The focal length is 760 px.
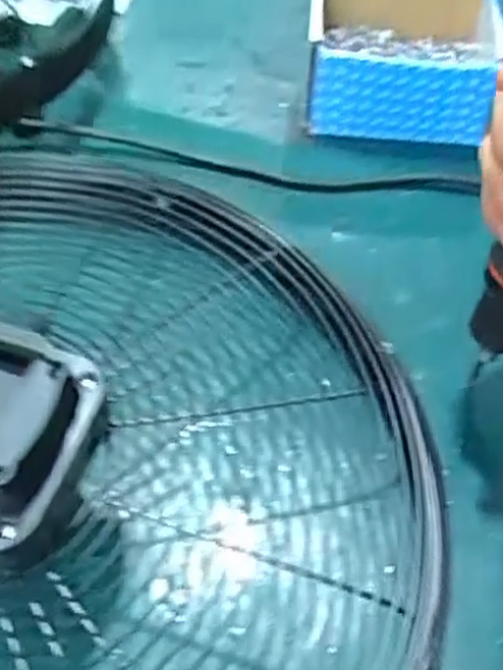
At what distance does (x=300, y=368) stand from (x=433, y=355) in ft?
0.260

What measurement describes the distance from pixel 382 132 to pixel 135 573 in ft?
1.134

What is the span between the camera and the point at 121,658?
35.9 cm

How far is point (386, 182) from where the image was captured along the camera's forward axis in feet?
1.724

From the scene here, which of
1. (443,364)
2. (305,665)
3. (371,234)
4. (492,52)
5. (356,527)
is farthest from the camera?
(492,52)

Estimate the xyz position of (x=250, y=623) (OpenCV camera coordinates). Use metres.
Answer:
(0.000, 0.140, 0.369)

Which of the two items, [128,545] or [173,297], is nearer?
[128,545]

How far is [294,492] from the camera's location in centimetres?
40.5

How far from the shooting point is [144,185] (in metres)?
0.531

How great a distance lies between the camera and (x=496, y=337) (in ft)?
1.284

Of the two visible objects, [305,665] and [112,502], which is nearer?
[305,665]

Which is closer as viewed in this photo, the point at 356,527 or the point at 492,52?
the point at 356,527

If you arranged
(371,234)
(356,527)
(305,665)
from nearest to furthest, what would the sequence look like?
(305,665) < (356,527) < (371,234)

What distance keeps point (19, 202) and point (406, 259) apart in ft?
0.857

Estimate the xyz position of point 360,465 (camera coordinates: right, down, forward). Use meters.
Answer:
(0.060, 0.071, 0.416)

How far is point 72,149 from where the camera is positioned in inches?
21.76

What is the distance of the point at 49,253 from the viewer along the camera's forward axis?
1.609 feet

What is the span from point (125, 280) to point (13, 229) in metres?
0.082

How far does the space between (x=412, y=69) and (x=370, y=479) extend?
26.9cm

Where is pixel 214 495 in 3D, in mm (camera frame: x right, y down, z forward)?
(-20, 86, 407)

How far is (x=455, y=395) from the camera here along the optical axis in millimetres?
441

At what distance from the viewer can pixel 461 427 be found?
427 mm

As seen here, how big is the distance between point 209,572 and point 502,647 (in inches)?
5.71
